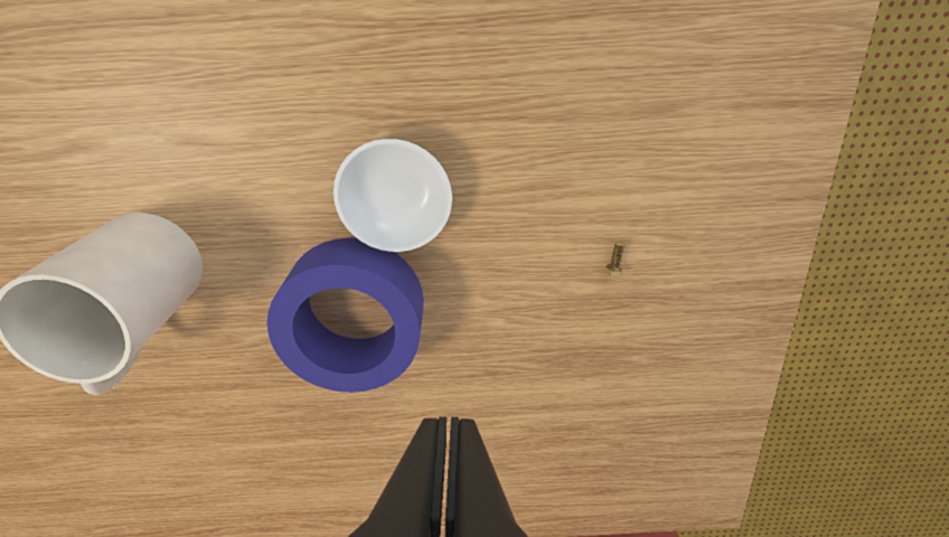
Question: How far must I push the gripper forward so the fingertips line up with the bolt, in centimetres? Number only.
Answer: 28.5

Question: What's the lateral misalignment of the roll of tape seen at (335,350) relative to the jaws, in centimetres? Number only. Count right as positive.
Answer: -10.9

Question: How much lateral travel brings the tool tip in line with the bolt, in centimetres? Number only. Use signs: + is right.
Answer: 11.6

